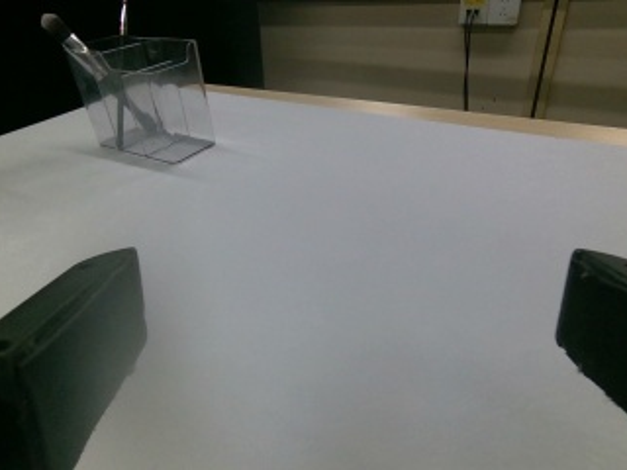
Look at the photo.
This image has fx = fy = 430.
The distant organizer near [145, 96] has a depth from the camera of 37 cm.
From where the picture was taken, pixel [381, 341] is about 21 cm away.
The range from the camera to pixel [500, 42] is 133 cm.
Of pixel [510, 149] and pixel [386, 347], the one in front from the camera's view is pixel [386, 347].
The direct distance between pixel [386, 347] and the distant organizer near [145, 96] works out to 30 cm.
